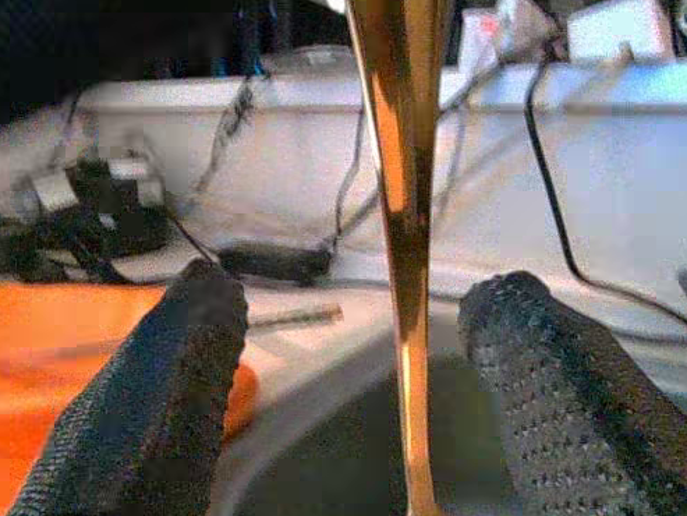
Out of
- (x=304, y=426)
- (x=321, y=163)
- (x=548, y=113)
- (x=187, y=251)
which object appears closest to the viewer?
(x=304, y=426)

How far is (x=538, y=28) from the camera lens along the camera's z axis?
542mm

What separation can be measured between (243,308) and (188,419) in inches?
1.52

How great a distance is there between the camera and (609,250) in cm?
52.3

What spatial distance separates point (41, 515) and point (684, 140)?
54.5 cm

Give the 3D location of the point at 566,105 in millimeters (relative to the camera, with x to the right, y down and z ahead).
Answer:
(194, -133, 488)

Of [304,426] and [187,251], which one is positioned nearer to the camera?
[304,426]

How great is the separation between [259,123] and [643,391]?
0.690 meters

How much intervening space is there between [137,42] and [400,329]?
66 mm

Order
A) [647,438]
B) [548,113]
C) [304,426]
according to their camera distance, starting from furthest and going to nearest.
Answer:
[548,113] > [304,426] > [647,438]

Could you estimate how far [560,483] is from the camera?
7.3 cm

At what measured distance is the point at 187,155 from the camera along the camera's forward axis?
807mm

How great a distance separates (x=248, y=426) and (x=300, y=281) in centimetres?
30.5

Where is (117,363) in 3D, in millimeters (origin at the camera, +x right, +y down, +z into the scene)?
(-29, 13, 70)

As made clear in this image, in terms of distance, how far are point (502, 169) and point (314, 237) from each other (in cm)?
24.2

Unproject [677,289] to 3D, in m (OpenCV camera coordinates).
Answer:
(0.297, 0.028, 0.503)

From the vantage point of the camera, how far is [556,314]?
3.44 inches

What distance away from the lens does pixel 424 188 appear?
0.086 metres

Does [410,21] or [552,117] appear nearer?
[410,21]

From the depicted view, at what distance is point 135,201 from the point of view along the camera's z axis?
0.751 metres

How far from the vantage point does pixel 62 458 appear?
6.0 cm

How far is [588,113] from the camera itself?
50.8 cm

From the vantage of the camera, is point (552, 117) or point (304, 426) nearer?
point (304, 426)
